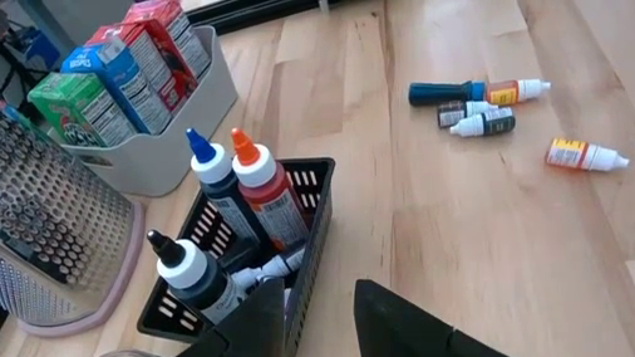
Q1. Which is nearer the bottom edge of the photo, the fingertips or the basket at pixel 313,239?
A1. The fingertips

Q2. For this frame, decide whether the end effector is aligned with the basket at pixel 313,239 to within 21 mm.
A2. No

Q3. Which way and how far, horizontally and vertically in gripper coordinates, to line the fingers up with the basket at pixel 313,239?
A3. 0.9 cm right, 4.5 cm down

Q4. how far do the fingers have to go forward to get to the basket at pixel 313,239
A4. 16.1 cm

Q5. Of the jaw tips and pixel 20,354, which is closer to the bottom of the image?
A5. Pixel 20,354

